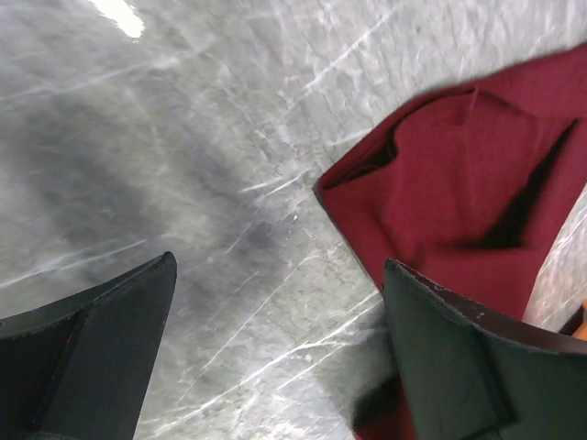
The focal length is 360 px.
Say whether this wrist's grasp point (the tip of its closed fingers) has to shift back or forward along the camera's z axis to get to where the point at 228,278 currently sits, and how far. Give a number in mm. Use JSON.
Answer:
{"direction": "forward", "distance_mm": 47}

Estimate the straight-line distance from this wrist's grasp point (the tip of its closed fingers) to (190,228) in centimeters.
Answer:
5.1

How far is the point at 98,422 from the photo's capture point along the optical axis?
0.302 ft

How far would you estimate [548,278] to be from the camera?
46.5 cm

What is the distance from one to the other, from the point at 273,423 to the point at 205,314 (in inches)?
5.33

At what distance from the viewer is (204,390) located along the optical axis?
22.4cm

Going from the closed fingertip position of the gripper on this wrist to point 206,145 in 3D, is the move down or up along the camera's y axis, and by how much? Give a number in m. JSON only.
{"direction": "up", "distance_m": 0.052}

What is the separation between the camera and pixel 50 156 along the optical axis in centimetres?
13.1

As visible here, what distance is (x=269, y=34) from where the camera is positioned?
0.154 m

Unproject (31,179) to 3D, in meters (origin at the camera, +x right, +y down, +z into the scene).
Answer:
(-0.096, -0.016, 0.131)

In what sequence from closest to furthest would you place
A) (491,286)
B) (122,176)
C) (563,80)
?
(122,176)
(563,80)
(491,286)

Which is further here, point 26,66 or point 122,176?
point 122,176

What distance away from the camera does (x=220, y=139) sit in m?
0.162

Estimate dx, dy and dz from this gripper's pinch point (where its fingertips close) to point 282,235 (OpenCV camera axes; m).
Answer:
(0.000, -0.010, 0.054)

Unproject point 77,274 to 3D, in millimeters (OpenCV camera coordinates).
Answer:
(-93, 23, 154)

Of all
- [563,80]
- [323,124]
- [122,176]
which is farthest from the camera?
[563,80]

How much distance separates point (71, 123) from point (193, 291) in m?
0.097

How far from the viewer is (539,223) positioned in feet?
1.087

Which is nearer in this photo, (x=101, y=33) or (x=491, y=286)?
(x=101, y=33)

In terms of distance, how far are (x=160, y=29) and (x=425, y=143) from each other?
0.543ft

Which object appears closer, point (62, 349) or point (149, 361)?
point (62, 349)

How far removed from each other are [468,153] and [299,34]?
157mm

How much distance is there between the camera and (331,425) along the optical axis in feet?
1.073

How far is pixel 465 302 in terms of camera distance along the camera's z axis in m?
0.095

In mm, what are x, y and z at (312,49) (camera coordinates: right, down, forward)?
(9, -80, 167)

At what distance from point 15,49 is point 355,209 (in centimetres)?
16.6

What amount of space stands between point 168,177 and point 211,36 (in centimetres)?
6.1
